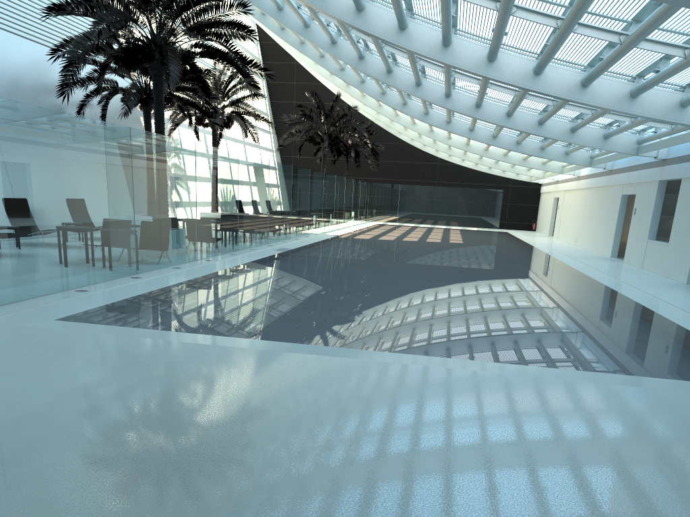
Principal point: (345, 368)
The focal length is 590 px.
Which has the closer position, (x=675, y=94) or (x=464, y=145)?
(x=675, y=94)

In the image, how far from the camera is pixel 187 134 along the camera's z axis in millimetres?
27995

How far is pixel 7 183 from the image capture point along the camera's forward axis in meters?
7.78

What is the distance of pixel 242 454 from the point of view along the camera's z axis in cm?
388

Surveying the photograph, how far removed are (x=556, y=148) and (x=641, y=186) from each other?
16.1 ft

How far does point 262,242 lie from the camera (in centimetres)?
1880

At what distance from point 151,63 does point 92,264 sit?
20.5 ft

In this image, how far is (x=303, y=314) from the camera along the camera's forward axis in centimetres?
872

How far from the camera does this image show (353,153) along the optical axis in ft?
124

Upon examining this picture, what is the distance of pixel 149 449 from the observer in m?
3.87

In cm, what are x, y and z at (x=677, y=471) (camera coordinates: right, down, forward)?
(226, 71, 398)

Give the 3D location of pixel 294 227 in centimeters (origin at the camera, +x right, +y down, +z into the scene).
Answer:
(-193, -540, 2255)

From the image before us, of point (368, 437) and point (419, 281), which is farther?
point (419, 281)

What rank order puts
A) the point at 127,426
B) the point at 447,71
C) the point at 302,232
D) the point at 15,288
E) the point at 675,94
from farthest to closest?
the point at 302,232
the point at 447,71
the point at 675,94
the point at 15,288
the point at 127,426

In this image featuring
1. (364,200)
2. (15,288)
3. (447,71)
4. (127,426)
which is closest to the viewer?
(127,426)

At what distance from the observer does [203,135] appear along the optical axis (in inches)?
1172

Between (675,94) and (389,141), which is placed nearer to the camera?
(675,94)

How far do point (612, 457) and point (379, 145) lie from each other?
38.1 m

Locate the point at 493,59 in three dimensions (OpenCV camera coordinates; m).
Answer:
(2.95, -6.13, 11.68)

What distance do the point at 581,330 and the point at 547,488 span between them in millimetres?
5673

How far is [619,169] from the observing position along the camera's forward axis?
2185cm

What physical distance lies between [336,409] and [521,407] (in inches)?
63.7

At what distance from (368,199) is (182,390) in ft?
127
